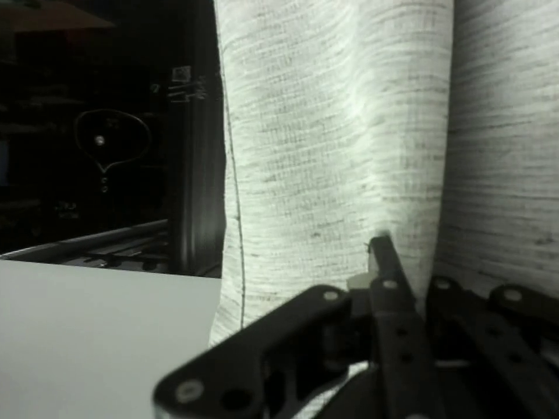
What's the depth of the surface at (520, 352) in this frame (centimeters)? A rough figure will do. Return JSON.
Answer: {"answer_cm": 9}
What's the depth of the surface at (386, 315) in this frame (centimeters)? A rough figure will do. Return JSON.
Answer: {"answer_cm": 10}
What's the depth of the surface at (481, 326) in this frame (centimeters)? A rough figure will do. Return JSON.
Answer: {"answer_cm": 10}
